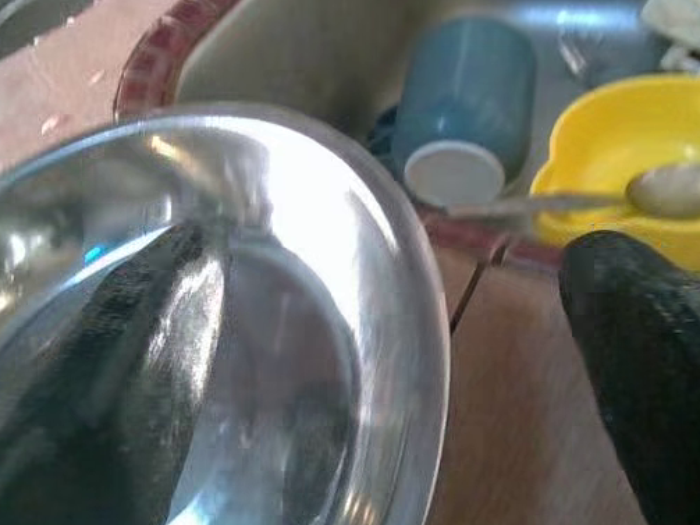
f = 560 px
The width across the blue cup near (462, 135) works out to 0.076 m.
The spoon near (688, 190) has a depth from the camera of 0.281 m.
